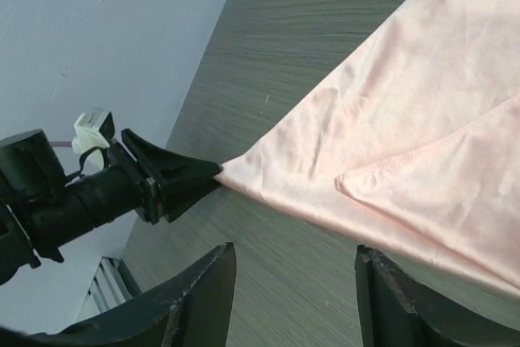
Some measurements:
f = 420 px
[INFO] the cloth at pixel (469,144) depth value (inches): 12
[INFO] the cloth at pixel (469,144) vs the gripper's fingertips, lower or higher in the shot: higher
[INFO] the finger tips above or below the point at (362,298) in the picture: above
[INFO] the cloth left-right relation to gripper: right
